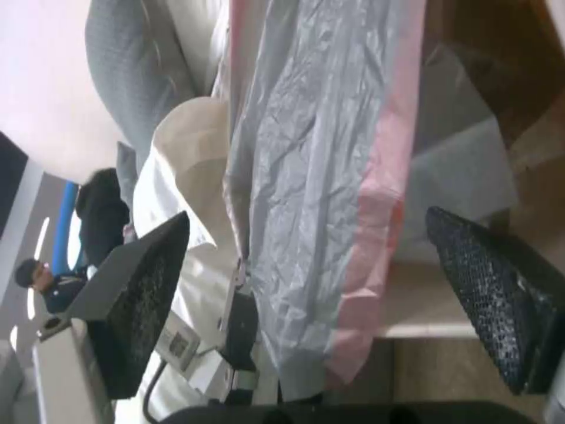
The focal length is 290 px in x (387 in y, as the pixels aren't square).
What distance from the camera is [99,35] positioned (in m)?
0.662

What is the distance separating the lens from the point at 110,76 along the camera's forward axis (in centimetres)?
67.8

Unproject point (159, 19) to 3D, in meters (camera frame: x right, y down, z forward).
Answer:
(-0.273, -0.321, 0.628)

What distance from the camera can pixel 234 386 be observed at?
0.264 metres

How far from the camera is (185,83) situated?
645 millimetres

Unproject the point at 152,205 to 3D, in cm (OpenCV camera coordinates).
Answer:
(-19.5, -0.8, 43.0)

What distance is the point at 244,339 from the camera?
0.268 metres

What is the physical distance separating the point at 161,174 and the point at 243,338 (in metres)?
0.219

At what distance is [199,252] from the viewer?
1.587 feet

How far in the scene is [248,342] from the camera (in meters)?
0.268

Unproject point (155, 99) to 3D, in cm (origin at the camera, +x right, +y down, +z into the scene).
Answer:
(-28.0, -18.8, 62.9)

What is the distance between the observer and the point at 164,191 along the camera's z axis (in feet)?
1.311

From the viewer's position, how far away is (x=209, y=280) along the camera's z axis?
1.567 ft
